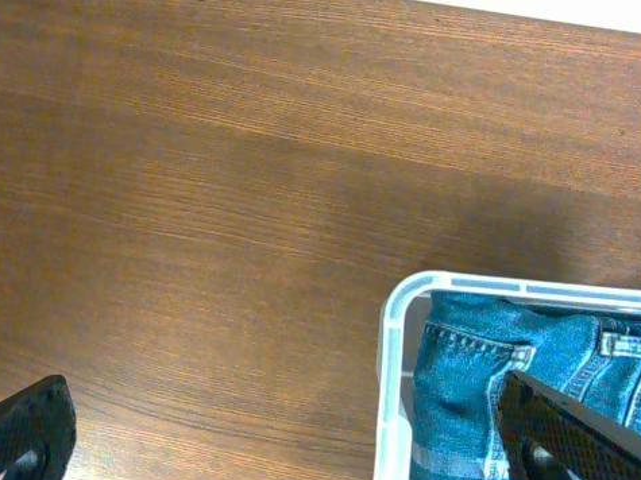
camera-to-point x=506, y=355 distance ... 27.8cm
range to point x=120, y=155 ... 39.4cm
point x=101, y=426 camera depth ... 37.5cm
